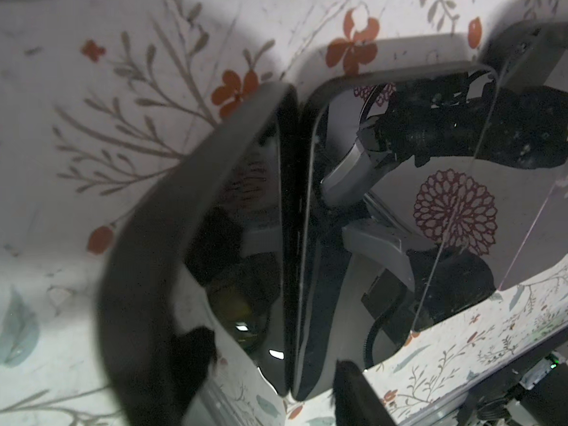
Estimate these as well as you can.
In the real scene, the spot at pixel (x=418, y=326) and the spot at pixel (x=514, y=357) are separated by 9.5 inches, point to point.
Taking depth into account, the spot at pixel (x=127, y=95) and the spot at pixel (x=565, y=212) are 9.1 inches apart.
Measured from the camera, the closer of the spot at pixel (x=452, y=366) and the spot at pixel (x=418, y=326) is the spot at pixel (x=418, y=326).
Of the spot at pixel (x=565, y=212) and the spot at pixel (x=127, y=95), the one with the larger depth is the spot at pixel (x=565, y=212).
